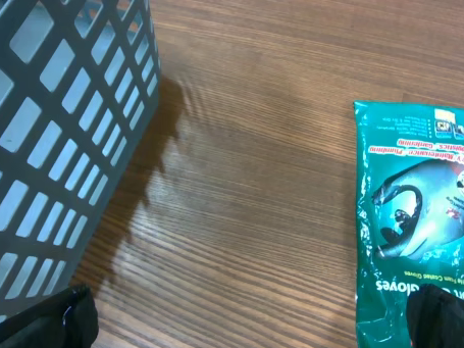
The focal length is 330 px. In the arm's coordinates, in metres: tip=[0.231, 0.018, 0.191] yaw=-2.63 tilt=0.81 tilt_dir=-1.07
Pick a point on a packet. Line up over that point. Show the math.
Packet: pixel (424, 204)
Spot straight below the gripper: (251, 305)
Offset right in the picture ~ 0.158 m
Offset up in the picture ~ 0.088 m
Picture right, in the arm's axes = (cos(yaw), sin(yaw)) = (cos(-2.63), sin(-2.63)) = (-0.872, -0.490)
Picture up, in the arm's axes = (-sin(yaw), cos(yaw)) = (0.490, -0.872)
Move = offset right * picture right + offset up * picture up = 0.158 * (-0.872, -0.490) + 0.088 * (0.490, -0.872) = (-0.095, -0.154) m
Target = tip + move = (0.231, 0.018) + (-0.095, -0.154) = (0.136, -0.136) m
Length of the move = sqrt((-0.095)**2 + (-0.154)**2) = 0.181 m
Lined up before the move (within 0.02 m)? 0.181 >= 0.02, so no
